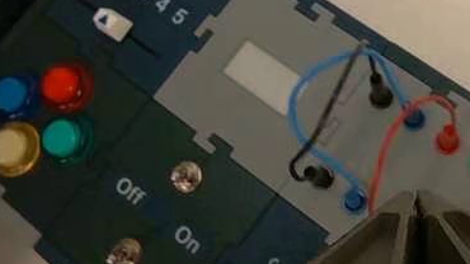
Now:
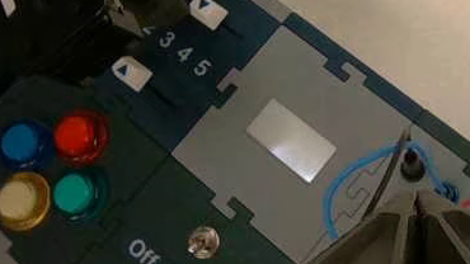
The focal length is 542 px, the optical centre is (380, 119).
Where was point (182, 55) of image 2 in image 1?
[160, 6]
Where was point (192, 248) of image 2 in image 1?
[175, 181]
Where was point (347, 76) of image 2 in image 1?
[316, 16]
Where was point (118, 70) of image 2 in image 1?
[99, 20]
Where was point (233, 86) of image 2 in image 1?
[209, 32]
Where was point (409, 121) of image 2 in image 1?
[376, 52]
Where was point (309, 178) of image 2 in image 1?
[284, 111]
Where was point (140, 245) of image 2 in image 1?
[127, 183]
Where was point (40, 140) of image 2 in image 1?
[27, 91]
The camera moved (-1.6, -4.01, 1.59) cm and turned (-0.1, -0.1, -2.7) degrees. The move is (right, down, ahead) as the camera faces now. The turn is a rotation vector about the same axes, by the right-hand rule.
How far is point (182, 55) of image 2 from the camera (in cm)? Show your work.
Same point in image 1: (160, 6)
Lens distortion: small
With the camera's turn undone = (160, 6) rotated by (0.1, 0.1, 2.7) degrees = (167, -5)
Parallax in y = -5 - 55 = -60 px
Pixels from centre = -5 - 119 = -124 px
Depth = (focal length * move down - pixels from centre * move ahead) / parallax = (542 * (-4.01) - (-124) * 1.59) / (-60) = (-2173.42 - (-197.16)) / (-60) = -1976.26 / (-60) = 32.9 cm
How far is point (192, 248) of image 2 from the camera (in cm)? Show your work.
Same point in image 1: (175, 181)
Lens distortion: small
With the camera's turn undone = (175, 181) rotated by (0.1, 0.1, 2.7) degrees = (173, 170)
Parallax in y = 170 - 248 = -78 px
Pixels from centre = 170 - 119 = 51 px
Depth = (focal length * move down - pixels from centre * move ahead) / parallax = (542 * (-4.01) - 51 * 1.59) / (-78) = (-2173.42 - 81.09) / (-78) = -2254.51 / (-78) = 28.9 cm
